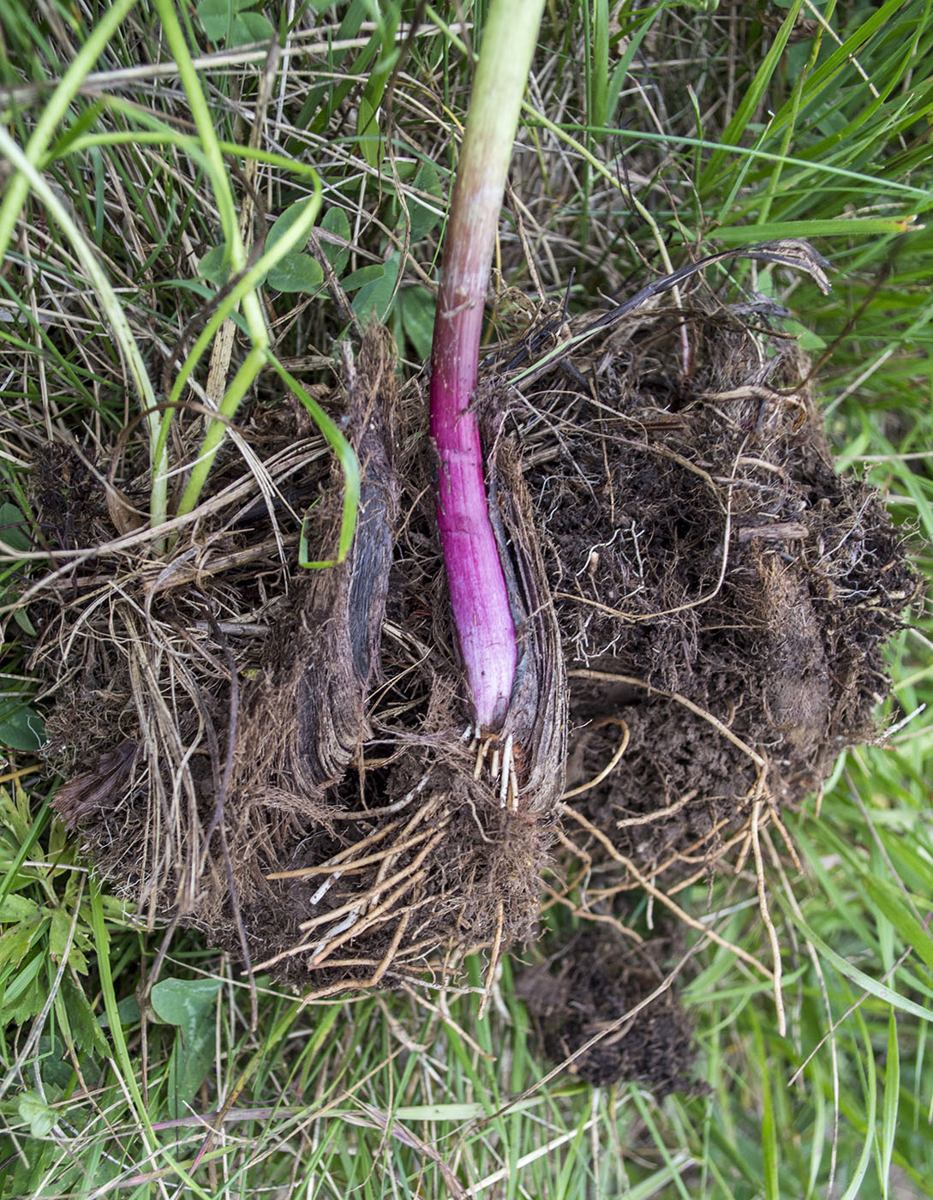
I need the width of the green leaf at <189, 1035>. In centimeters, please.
about 1.5 centimeters
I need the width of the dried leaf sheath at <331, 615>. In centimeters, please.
about 1.9 centimeters
